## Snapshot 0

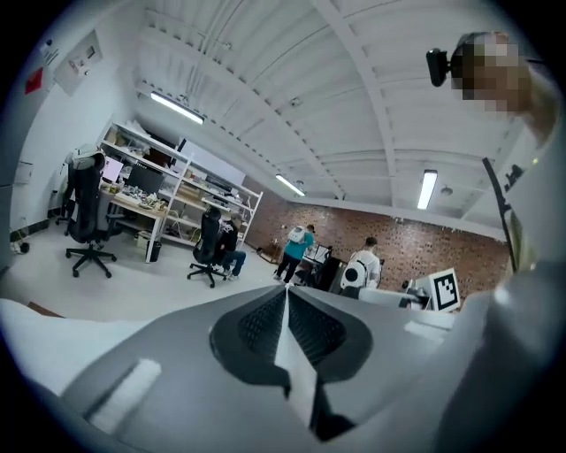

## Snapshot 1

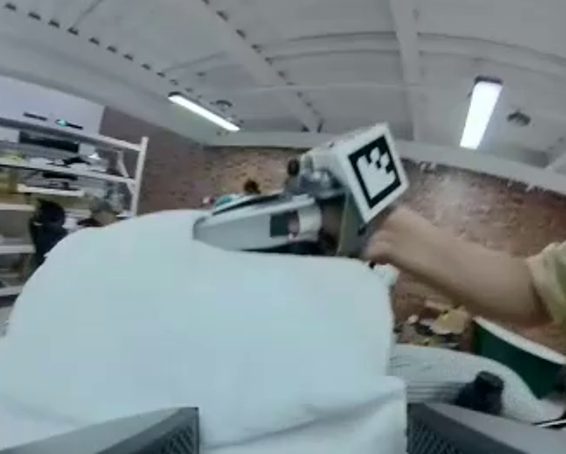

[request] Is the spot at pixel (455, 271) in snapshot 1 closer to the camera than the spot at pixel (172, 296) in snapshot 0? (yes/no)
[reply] Yes
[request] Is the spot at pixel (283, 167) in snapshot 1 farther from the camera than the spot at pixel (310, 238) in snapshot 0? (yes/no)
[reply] Yes
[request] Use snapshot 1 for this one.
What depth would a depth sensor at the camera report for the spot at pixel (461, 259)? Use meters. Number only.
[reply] 0.23
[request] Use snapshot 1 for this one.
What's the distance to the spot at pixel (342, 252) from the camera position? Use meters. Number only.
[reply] 0.20
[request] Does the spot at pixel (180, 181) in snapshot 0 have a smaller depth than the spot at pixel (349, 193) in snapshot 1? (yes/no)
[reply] No
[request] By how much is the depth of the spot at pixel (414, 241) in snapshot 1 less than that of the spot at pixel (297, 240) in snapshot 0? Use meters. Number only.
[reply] 2.32
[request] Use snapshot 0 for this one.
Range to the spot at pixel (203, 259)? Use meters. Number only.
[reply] 1.50
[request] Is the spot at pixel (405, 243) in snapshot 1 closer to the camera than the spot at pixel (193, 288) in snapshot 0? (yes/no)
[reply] Yes
